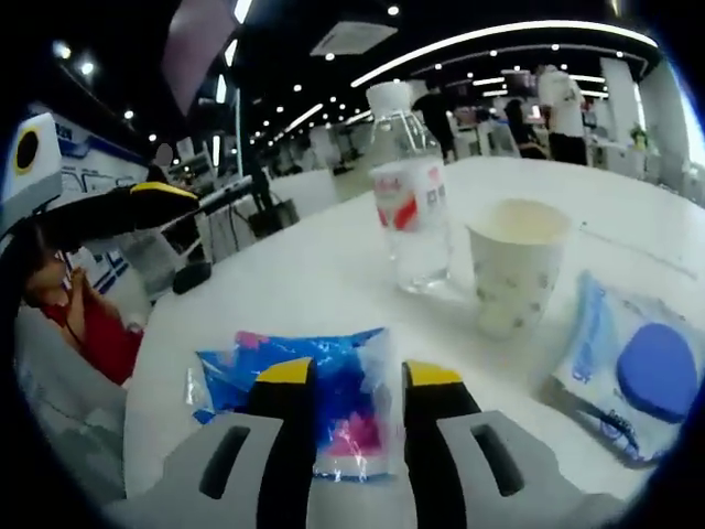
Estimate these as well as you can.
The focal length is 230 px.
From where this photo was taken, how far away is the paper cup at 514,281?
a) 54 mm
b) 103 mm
b
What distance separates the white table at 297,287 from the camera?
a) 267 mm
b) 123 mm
a
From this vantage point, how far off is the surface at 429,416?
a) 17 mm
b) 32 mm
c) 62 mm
c
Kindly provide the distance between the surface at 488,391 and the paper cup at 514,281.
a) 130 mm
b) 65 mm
b
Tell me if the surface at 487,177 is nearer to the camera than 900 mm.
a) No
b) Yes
b
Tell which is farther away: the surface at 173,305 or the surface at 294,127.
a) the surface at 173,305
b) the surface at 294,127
b
